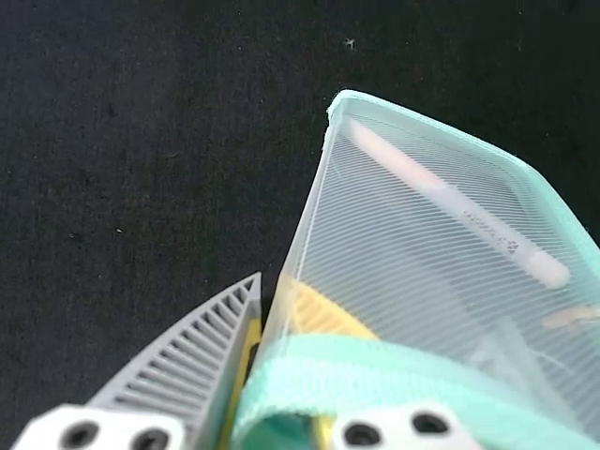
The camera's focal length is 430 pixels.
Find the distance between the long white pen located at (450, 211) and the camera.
It's about 0.192 m away.
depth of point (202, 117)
Roughly 0.213 m.
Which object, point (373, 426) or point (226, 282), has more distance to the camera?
Point (226, 282) is the more distant one.
